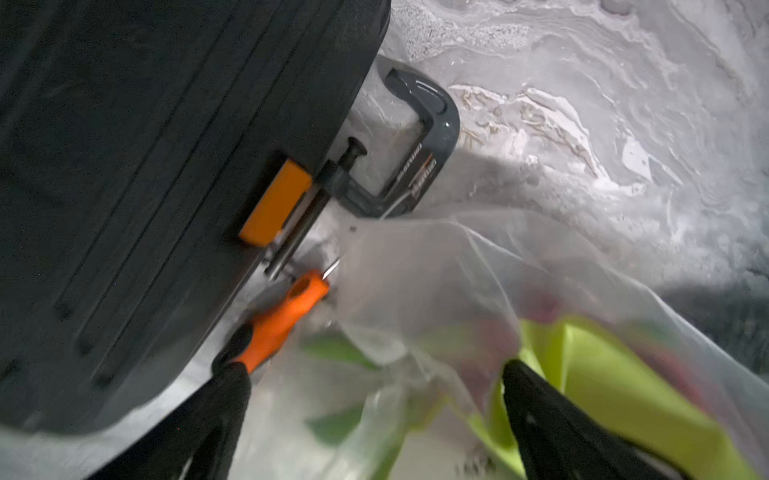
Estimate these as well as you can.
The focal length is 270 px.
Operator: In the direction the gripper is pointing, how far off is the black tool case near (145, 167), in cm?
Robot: ~3.8 centimeters.
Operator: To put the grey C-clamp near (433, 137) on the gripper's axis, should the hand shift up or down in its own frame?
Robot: Up.
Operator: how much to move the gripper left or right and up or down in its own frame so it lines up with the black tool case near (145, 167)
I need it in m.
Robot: Left by 0.088 meters, up by 0.062 meters.
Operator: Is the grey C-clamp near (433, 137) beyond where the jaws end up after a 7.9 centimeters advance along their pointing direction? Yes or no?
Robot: Yes.
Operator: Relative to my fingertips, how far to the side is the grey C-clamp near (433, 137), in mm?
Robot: Right by 34 millimeters.
